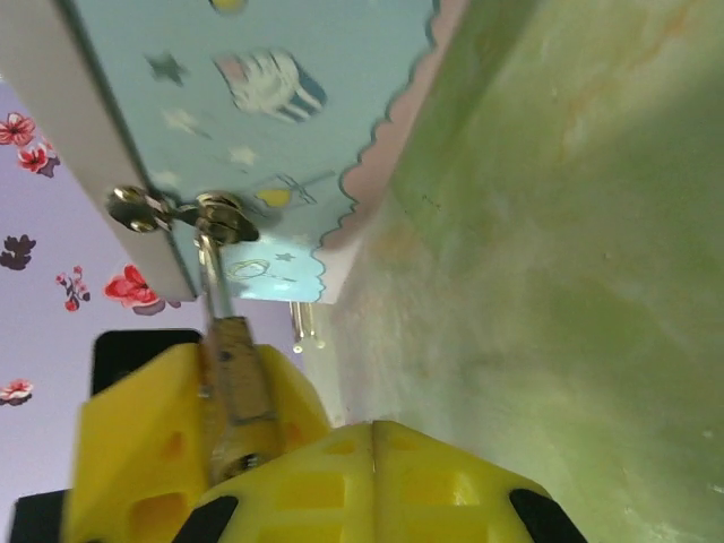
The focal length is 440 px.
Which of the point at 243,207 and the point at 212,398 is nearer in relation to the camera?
the point at 212,398

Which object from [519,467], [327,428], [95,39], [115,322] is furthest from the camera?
[115,322]

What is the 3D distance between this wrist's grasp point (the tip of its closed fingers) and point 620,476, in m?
0.053

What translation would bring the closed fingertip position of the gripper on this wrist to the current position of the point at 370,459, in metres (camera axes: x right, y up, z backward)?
(-0.001, 0.005, 0.019)

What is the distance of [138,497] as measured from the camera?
0.080 meters

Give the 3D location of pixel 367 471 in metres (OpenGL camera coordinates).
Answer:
(0.000, -0.032, -0.070)

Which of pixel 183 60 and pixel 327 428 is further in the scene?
pixel 327 428

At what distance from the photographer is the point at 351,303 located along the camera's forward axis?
305mm

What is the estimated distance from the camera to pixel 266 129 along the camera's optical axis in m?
0.090

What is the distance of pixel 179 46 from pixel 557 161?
78 millimetres

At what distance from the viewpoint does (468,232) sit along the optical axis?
13.8 cm

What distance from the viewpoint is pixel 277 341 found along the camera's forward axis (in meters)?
0.731

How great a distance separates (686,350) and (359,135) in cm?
7.3

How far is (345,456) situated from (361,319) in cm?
20.9

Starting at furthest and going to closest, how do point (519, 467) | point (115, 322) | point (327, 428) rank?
point (115, 322)
point (519, 467)
point (327, 428)

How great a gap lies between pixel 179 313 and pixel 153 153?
66.9 cm

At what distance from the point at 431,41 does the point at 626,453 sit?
0.090 meters

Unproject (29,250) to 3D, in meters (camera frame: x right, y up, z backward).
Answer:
(-0.516, 0.033, -0.671)

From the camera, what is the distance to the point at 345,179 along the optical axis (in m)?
0.109

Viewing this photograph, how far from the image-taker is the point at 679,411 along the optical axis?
0.254 feet

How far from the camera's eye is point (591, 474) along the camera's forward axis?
102 mm

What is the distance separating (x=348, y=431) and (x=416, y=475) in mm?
18

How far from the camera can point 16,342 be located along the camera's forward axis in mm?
646

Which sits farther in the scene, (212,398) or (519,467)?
(519,467)

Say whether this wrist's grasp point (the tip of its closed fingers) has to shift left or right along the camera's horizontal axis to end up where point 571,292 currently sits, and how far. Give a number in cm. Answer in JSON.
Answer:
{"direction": "right", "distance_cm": 4.5}

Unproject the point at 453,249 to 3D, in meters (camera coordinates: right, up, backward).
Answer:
(0.030, 0.008, -0.150)

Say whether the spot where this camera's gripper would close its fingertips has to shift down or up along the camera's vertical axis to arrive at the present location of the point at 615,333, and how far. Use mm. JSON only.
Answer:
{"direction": "up", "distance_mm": 24}
